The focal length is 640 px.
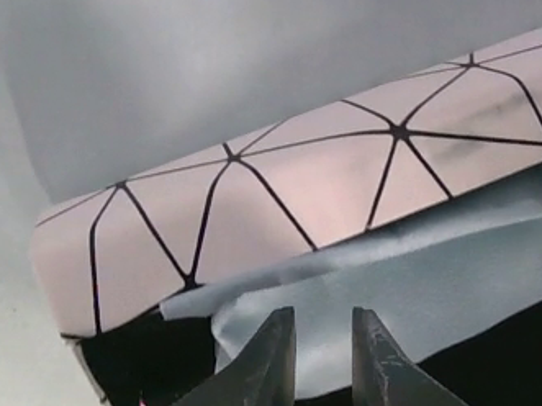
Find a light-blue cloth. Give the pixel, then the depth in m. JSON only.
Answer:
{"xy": [454, 277], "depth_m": 0.166}

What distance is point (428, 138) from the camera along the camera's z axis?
0.132 m

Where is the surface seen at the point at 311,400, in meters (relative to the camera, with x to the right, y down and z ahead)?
(0.011, 0.053, 0.169)

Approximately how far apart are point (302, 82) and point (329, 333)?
0.063 m

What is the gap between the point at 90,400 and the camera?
17.0 cm

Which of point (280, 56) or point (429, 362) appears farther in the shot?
point (429, 362)

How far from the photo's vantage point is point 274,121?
0.152 metres

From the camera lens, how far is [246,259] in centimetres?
13.0

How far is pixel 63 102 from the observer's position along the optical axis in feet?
0.467

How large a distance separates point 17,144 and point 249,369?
76 millimetres

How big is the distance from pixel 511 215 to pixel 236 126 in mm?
68

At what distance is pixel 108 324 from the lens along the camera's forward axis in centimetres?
12.8

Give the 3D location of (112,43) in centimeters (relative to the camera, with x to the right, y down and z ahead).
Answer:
(-3.3, -3.4, 14.0)

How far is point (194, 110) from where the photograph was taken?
0.148 m

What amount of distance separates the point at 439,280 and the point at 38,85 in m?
0.107

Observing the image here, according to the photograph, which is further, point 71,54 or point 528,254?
point 528,254

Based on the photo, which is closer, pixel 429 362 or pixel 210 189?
pixel 210 189

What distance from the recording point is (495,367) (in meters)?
0.167
